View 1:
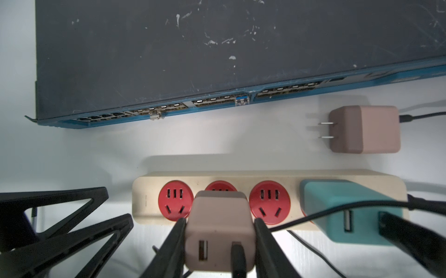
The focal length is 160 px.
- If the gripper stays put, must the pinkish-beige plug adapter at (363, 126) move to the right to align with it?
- nope
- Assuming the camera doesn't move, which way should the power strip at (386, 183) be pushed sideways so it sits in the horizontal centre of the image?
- left
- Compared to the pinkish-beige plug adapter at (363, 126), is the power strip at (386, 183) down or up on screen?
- down
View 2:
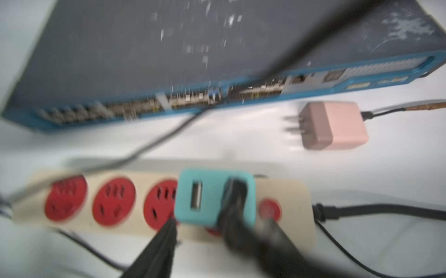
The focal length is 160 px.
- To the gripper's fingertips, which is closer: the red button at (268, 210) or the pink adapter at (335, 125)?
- the red button
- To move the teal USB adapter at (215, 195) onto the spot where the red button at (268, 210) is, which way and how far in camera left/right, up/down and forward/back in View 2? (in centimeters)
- right by 3.9 cm, down by 2.3 cm and forward by 3.6 cm
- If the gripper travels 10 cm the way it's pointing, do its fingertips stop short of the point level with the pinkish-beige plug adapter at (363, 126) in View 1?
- nope
